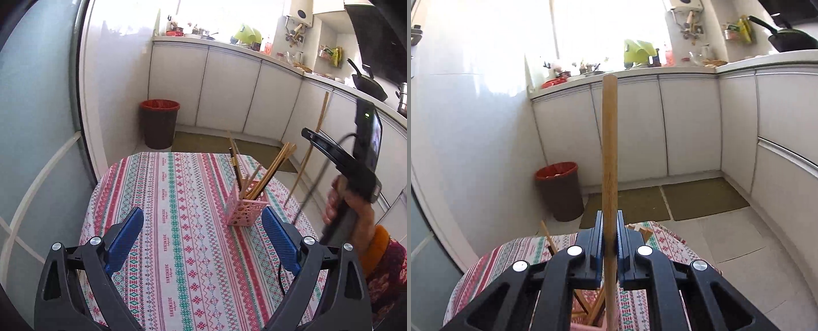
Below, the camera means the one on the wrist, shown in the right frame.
1. What's the distance to point (471, 205) from the camera position?
A) 46.5 cm B) 96.8 cm
A
2. Where along the depth axis is point (469, 128), counting from the camera?
A) 29.6 cm B) 48.9 cm
B
3. Tell me the distance from the viewpoint to point (675, 134).
A) 360.3 cm B) 103.7 cm C) 193.3 cm
B
4. At what distance from the camera does point (501, 120) appear?
A) 150.8 cm B) 69.7 cm
B
5. Using depth, how far is point (501, 148) from point (471, 205)?
A) 103.2 cm B) 32.5 cm C) 183.9 cm D) 57.9 cm
B
6. At what distance from the camera does point (680, 272) appear?
A) 1.1 cm B) 3.7 cm C) 6.8 cm D) 2.1 cm
C
